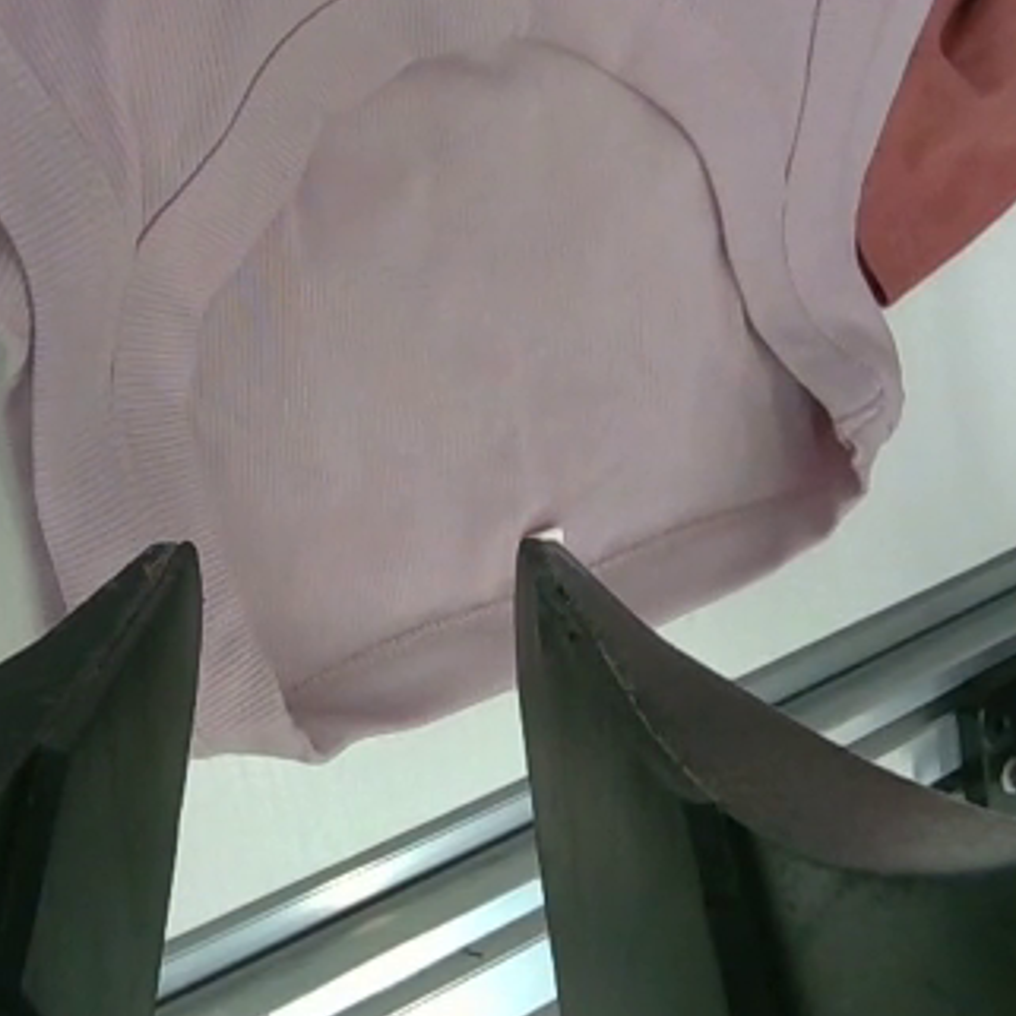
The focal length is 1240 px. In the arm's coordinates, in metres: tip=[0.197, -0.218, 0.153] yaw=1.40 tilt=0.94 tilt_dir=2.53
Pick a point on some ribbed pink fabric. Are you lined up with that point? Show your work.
Ribbed pink fabric: pixel (375, 49)
Where the gripper would land if it went straight down: (80, 489)
Offset right in the image ≈ 0.064 m
Offset up in the image ≈ 0.092 m
Image right, in the arm's axes = (cos(yaw), sin(yaw)) = (cos(1.40), sin(1.40)) = (0.170, 0.985)
Image up, in the arm's axes = (-sin(yaw), cos(yaw)) = (-0.985, 0.170)
Move = offset right · image right + offset up · image up = 0.064 · (0.170, 0.985) + 0.092 · (-0.985, 0.170) = (-0.080, 0.079) m
Target = tip + move = (0.197, -0.218) + (-0.080, 0.079) = (0.117, -0.139) m
Length of the move = √((-0.080)² + 0.079²) = 0.112 m
Lined up (within 0.02 m)? 0.112 ≥ 0.02, so no
